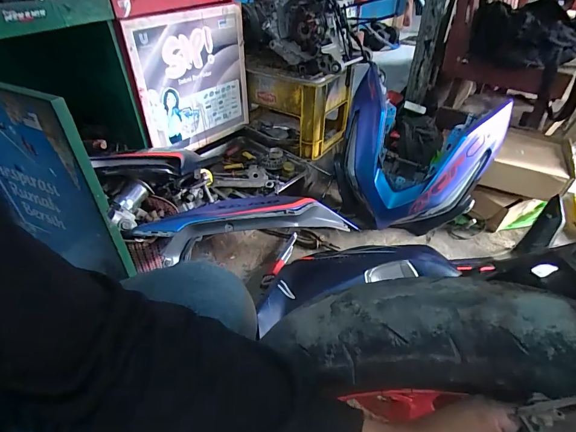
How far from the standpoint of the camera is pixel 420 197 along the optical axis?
0.993 m

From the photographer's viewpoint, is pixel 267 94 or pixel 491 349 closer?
pixel 491 349

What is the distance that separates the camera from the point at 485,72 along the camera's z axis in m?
1.226

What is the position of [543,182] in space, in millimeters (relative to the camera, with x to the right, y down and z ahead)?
(767, -100, 1029)

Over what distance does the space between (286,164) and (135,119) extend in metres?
0.456

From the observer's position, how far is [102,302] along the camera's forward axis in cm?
28.8

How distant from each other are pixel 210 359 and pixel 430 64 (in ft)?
4.783

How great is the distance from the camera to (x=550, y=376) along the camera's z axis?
25.6 cm

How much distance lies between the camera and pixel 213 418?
0.270m

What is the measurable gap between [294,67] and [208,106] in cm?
30.2

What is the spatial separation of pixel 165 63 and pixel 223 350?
2.726ft

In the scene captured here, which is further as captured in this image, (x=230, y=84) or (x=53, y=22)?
(x=230, y=84)

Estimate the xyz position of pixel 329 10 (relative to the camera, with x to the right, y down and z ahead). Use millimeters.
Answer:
(120, -597, 997)

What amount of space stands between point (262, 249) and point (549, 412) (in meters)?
0.832

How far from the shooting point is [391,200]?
99.9 cm

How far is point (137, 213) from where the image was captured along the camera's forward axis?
783 mm

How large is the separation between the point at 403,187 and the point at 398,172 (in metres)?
0.056

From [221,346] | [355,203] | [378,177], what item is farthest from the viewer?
[355,203]

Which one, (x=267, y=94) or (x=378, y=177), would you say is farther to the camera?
(x=267, y=94)

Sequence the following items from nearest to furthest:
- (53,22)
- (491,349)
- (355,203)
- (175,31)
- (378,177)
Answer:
(491,349) → (53,22) → (175,31) → (378,177) → (355,203)

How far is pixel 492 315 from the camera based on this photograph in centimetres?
27.9

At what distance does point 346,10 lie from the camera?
1039mm

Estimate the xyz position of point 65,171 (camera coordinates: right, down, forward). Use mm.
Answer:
(-328, -66, 507)
